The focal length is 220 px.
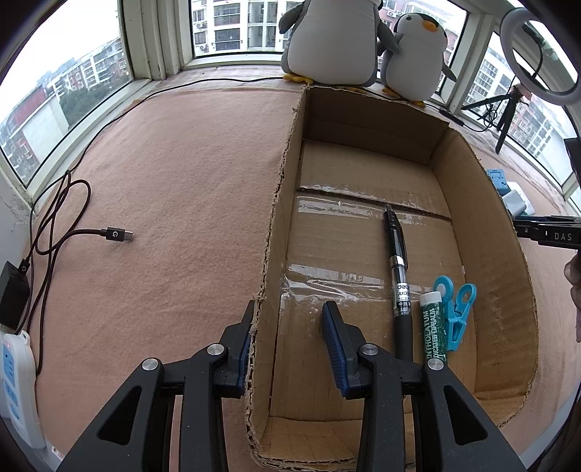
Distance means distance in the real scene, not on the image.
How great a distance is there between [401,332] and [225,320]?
0.108 metres

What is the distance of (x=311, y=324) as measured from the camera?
0.420 ft

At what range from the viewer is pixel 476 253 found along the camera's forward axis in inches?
5.64

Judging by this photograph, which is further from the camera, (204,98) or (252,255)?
(204,98)

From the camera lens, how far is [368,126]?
0.645 ft

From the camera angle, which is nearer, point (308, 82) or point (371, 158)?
point (371, 158)

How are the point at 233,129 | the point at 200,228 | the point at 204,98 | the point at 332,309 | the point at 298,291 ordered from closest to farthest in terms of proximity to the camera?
the point at 332,309 < the point at 298,291 < the point at 200,228 < the point at 233,129 < the point at 204,98

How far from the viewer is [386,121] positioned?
188 millimetres

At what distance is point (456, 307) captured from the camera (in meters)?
0.126

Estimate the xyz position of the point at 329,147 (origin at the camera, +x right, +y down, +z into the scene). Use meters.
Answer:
(0.038, -0.102, 0.211)

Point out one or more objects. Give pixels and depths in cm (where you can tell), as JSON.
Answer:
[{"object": "black pen", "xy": [398, 261], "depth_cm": 14.0}, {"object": "white power strip", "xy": [18, 385]}, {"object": "blue clip", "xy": [458, 309], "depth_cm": 12.4}, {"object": "black USB cable", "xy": [116, 234]}, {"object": "open cardboard box", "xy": [490, 254]}, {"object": "green lip balm tube", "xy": [434, 327], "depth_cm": 11.1}]

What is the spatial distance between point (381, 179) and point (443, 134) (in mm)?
102

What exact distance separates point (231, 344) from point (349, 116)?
0.714 feet

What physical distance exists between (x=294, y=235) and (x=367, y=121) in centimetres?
14.5

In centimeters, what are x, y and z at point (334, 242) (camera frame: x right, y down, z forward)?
(3.0, -0.3, 15.8)

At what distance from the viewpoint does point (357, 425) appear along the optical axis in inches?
3.81

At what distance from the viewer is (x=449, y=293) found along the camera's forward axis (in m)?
0.117

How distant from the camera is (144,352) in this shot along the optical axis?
4.41 inches
